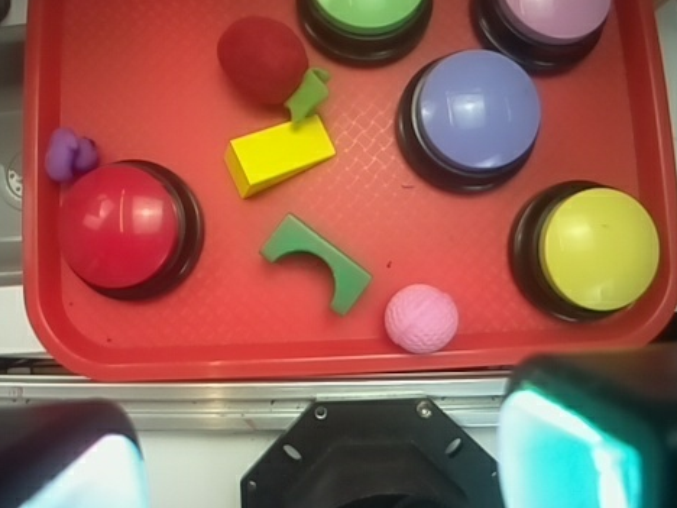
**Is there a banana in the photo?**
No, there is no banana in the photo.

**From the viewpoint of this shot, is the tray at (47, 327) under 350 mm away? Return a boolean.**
True

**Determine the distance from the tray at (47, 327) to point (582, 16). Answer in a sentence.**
Going straight from the tray at (47, 327) to point (582, 16) covers 363 mm.

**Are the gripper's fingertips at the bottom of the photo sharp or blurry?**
The gripper's fingertips look blurry.

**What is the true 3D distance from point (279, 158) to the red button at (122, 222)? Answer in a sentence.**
The distance of point (279, 158) from the red button at (122, 222) is about 94 mm.

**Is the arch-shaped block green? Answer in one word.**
Yes

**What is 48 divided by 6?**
48 divided by 6 is 8.

